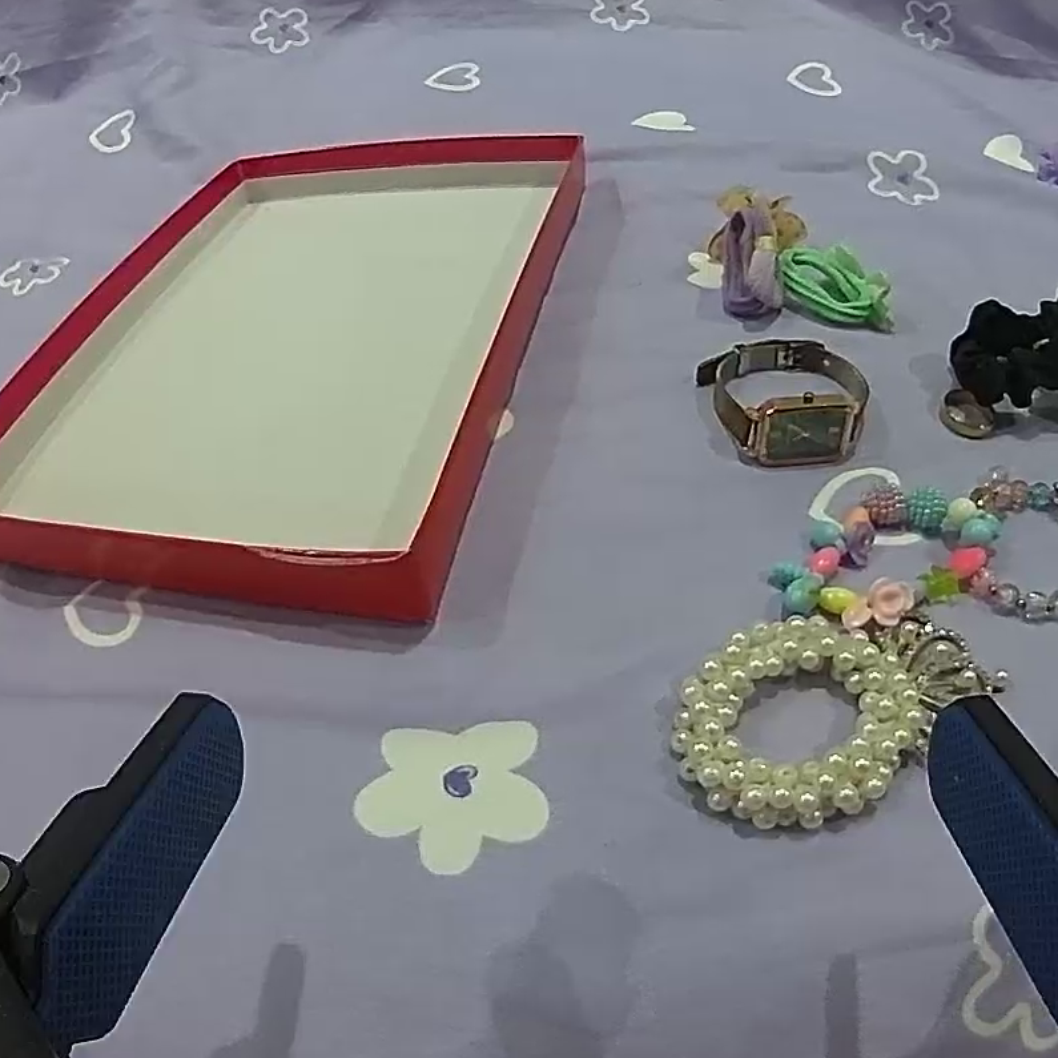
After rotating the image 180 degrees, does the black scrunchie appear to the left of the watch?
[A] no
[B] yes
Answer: B
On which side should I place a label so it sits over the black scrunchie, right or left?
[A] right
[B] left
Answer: A
